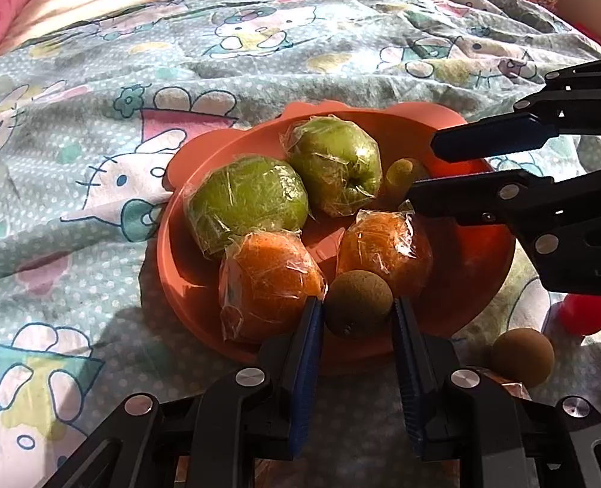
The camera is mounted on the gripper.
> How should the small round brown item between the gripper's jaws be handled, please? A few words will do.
Gently, without squeezing too hard.
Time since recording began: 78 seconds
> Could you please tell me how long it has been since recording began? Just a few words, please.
78 seconds
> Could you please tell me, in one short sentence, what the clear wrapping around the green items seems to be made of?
It seems to be made of thin, clear plastic film.
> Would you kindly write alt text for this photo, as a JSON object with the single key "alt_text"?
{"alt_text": "Black gripper jaws around a small round brown item, above a bowl of plastic-wrapped green and orange produce on a cartoon-print cloth"}
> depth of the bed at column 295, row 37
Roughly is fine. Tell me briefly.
The depth is 0.26 m.
